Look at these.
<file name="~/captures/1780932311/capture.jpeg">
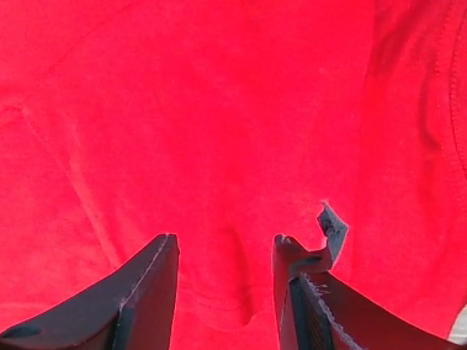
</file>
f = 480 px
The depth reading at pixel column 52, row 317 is 81 mm.
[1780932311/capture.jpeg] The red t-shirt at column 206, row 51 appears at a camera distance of 239 mm.
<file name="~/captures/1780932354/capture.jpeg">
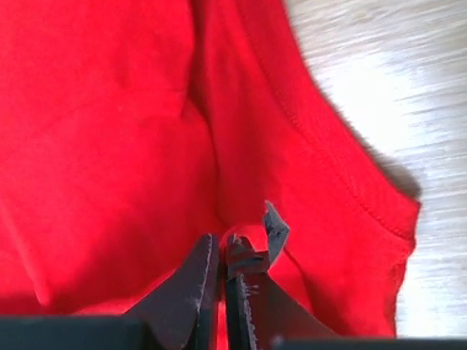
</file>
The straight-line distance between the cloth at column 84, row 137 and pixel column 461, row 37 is 184 mm.
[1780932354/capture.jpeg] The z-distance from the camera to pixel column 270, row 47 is 205 mm.
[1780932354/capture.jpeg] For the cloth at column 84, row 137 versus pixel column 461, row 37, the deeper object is the cloth at column 84, row 137.
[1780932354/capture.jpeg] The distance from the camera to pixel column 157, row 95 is 227 mm.
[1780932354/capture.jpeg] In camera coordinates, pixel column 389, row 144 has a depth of 217 mm.
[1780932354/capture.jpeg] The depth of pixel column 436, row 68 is 194 mm.
